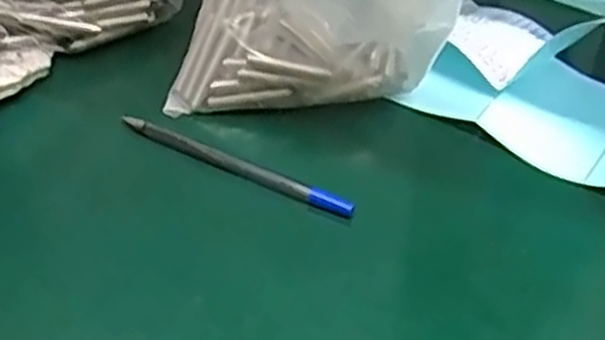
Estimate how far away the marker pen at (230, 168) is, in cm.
42.1
